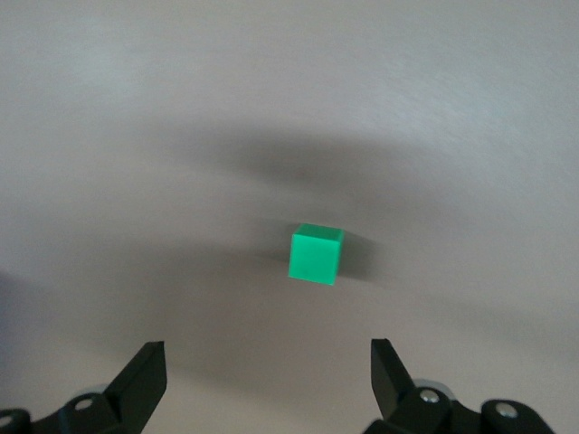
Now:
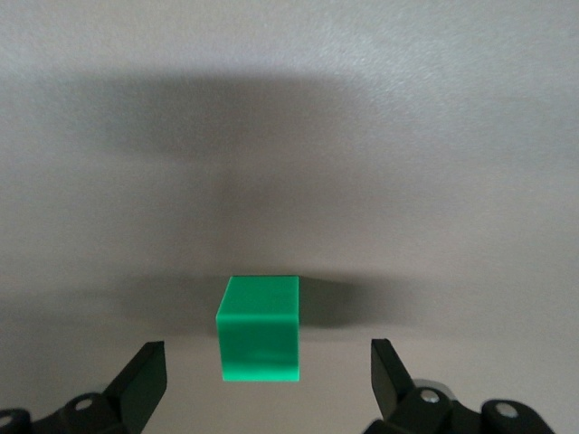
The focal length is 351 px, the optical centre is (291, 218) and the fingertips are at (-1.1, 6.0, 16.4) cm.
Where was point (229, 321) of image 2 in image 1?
[300, 238]
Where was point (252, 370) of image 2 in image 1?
[306, 272]
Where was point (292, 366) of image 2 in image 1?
[329, 275]
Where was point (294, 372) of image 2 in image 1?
[330, 279]
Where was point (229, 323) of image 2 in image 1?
[299, 239]
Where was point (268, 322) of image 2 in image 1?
[320, 243]
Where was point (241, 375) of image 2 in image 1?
[298, 274]
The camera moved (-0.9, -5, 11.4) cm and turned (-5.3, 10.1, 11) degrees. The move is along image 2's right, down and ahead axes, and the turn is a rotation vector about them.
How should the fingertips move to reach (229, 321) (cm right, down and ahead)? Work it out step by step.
Same point in image 1: (300, 238)
Lens distortion: small
Without the rotation = (300, 238) rotated by (5.3, -10.1, -11) degrees = (239, 210)
Disparity in y = 210 − 321 = -111 px
Pixels from centre = 210 − 218 = -8 px
Depth = (focal length × move down − pixels from centre × move ahead) / disparity = (351 × (-5) − (-8) × 11.4) / (-111) = (-1755 − (-91.2)) / (-111) = -1663.8 / (-111) = 15.0 cm
Right of the camera = (x − centre x) × depth / focal length = (229 − 291) × 15.0 / 351 = -2.6 cm
Down from the camera = (y − centre y) × depth / focal length = (321 − 218) × 15.0 / 351 = 4.4 cm
Offset = (right, down, depth) − fingertips = (-2.6, 4.4, 15.0) − (-1.1, 6.0, 16.4) = (-1.5, -1.6, -1.4) cm
If I closed now, would that point be between the fingertips? maybe
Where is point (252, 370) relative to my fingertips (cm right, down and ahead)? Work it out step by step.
Same point in image 1: (306, 272)
Lens distortion: small
Without the rotation = (306, 272) rotated by (5.3, -10.1, -11) degrees = (251, 242)
Disparity in y = 242 − 370 = -128 px
Pixels from centre = 242 − 218 = 24 px
Depth = (focal length × move down − pixels from centre × move ahead) / disparity = (351 × (-5) − 24 × 11.4) / (-128) = (-1755 − 273.6) / (-128) = -2028.6 / (-128) = 15.8 cm
Right of the camera = (x − centre x) × depth / focal length = (252 − 291) × 15.8 / 351 = -1.8 cm
Down from the camera = (y − centre y) × depth / focal length = (370 − 218) × 15.8 / 351 = 6.8 cm
Offset = (right, down, depth) − fingertips = (-1.8, 6.8, 15.8) − (-1.1, 6.0, 16.4) = (-0.7, 0.8, -0.6) cm
If I closed now, would that point be between the fingertips? yes
